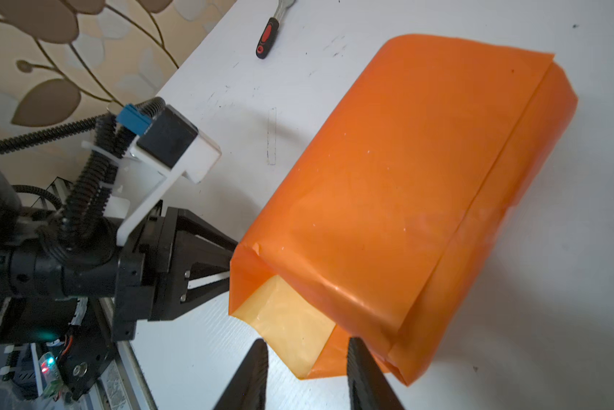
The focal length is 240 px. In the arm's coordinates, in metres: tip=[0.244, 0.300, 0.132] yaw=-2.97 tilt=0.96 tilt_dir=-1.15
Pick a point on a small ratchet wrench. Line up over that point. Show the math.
Small ratchet wrench: at (268, 35)
Spot straight below the gripper: (354, 344)
Offset right in the picture ~ -0.095 m
Offset up in the picture ~ 0.403 m
Picture right, in the arm's axes = (cos(yaw), sin(yaw)) = (cos(-2.97), sin(-2.97)) = (-0.985, -0.171)
Picture up, in the arm's axes = (-sin(yaw), cos(yaw)) = (0.171, -0.985)
Move = offset right * picture right + offset up * picture up = -0.095 * (-0.985, -0.171) + 0.403 * (0.171, -0.985) = (0.162, -0.381) m
Target = tip + move = (0.244, 0.300) + (0.162, -0.381) = (0.406, -0.081) m
Distance to move = sqrt(0.162**2 + (-0.381)**2) = 0.414 m
Lined up before moving (within 0.02 m)? 0.414 >= 0.02, so no
